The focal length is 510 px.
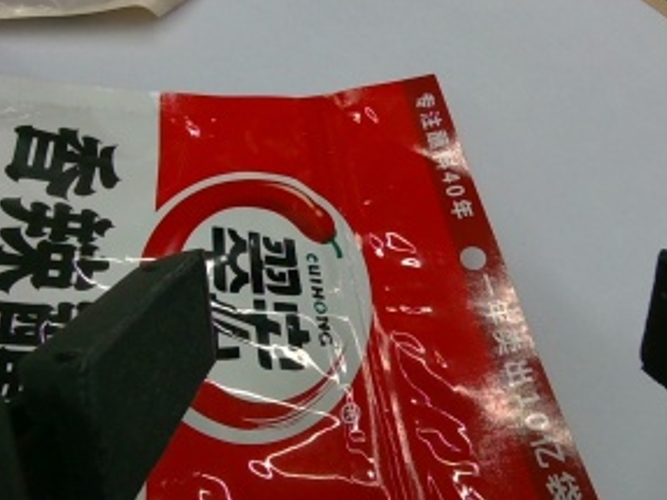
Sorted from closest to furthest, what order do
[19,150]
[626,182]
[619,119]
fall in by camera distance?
[19,150] → [626,182] → [619,119]

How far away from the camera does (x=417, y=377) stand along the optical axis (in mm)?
134

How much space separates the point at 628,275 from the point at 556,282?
36mm

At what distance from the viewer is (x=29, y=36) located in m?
0.181

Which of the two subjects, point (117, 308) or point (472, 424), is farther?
point (472, 424)

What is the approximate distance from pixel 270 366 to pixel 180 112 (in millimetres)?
95

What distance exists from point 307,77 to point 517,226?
0.102 meters

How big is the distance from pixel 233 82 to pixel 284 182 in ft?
0.173

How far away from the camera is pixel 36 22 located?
0.185 metres

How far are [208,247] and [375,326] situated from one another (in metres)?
0.053

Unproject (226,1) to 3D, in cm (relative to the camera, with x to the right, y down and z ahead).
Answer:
(-4.5, -10.6, 21.7)

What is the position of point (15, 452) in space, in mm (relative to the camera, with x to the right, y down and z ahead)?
(-32, 20, 55)

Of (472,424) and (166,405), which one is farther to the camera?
(472,424)

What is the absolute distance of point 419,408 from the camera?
0.130 metres

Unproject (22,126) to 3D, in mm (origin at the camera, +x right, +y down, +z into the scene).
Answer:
(-89, -36, 153)

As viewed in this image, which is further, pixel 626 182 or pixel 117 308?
pixel 626 182

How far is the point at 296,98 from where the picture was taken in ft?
0.620

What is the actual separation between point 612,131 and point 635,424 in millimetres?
146

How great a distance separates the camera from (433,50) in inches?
9.22

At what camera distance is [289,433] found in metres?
0.125

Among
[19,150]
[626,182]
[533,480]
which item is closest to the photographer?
[533,480]

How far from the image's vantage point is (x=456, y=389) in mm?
132

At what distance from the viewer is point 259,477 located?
119 mm
